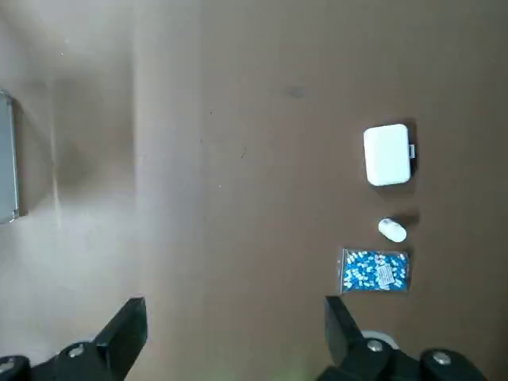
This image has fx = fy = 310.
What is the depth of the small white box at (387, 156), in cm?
57.3
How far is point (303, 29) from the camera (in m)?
0.560
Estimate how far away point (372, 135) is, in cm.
56.4
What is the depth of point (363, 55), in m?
0.566
